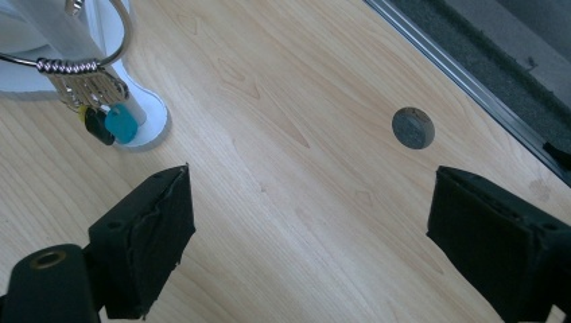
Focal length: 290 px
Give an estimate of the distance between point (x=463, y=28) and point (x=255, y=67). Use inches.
49.0 in or so.
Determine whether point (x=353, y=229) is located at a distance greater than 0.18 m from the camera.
yes
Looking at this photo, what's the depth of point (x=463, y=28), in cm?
Its depth is about 118.8 cm.
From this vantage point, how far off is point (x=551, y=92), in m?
The depth is 1.166 m.
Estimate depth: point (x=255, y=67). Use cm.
I'd estimate 30.9 cm.
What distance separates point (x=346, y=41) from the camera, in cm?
About 33.8 cm from the camera.
